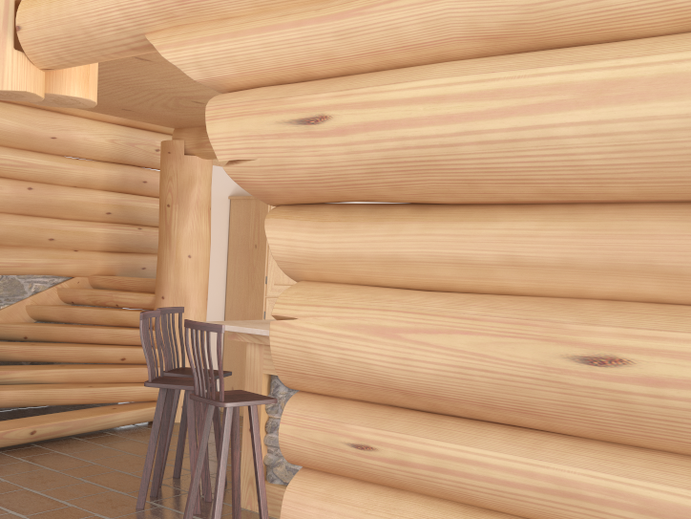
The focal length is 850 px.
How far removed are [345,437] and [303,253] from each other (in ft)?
2.52

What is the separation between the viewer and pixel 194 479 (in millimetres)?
5180

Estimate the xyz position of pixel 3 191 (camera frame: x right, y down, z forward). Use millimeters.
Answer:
(-3476, -691, 8417)

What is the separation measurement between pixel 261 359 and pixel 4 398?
117 inches

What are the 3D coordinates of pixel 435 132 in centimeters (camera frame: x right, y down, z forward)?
(31, -44, 295)

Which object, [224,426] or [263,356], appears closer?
[224,426]

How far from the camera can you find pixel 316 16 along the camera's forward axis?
3404mm

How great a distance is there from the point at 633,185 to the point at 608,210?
0.51ft

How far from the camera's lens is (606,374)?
2.60m

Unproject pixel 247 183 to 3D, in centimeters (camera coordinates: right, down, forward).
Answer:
(-41, -32, 356)

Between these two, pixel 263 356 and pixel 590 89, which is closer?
pixel 590 89

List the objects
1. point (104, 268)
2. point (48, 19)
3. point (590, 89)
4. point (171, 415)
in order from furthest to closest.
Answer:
point (104, 268) → point (171, 415) → point (48, 19) → point (590, 89)

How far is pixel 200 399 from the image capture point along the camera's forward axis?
510 cm

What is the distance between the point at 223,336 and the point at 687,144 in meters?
7.38

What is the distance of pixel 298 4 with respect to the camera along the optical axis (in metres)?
3.56

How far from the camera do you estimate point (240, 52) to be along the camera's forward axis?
3663mm

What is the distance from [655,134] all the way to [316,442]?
166 centimetres

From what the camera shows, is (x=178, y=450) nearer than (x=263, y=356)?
No

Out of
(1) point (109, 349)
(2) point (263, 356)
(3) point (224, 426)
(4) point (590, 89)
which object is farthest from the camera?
(1) point (109, 349)

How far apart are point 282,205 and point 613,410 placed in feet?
5.47

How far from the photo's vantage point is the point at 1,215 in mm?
8460

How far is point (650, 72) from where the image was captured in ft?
8.44

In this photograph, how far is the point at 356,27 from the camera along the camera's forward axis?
3287mm
